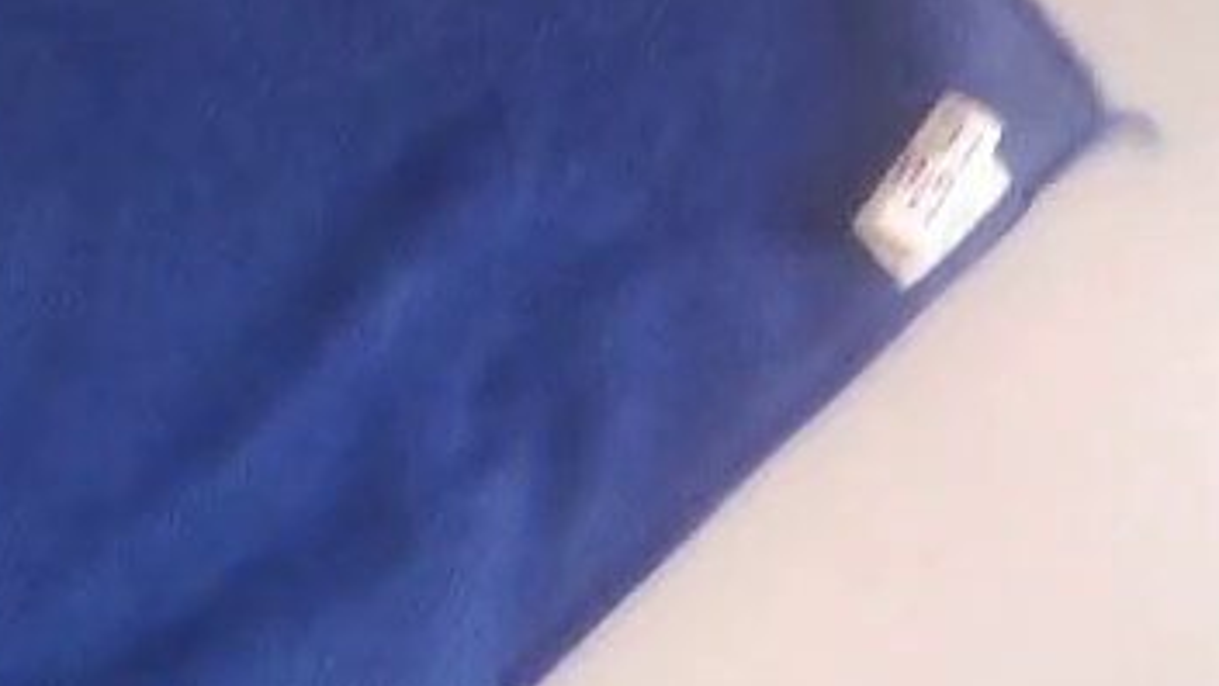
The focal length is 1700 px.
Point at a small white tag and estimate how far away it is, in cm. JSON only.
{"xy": [950, 178], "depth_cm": 28.5}
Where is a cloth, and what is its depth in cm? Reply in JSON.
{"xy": [12, 310], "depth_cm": 26.6}
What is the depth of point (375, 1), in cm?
27.1
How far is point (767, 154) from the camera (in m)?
0.28
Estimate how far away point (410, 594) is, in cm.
28.1
